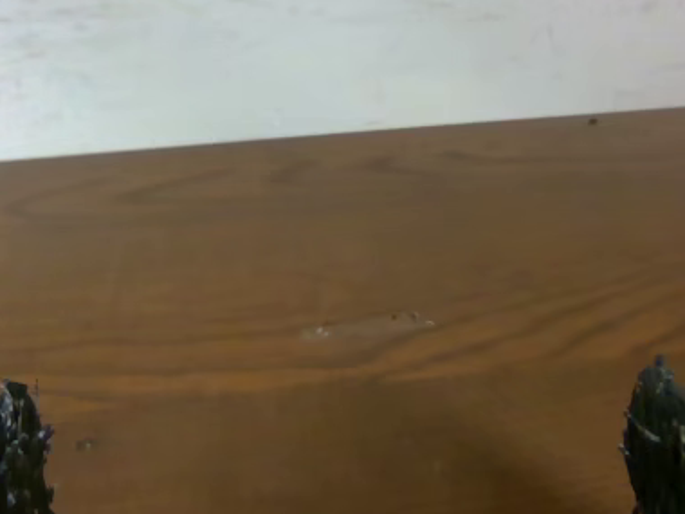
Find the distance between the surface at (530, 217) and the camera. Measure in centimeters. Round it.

46 centimeters

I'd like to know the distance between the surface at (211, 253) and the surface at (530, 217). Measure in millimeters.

248 millimeters

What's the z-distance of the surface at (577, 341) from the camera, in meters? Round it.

0.35 meters

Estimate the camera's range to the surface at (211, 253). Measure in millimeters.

436 millimeters

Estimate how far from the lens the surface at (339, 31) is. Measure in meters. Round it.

0.56 meters

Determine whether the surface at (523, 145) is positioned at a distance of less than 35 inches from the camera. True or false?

True

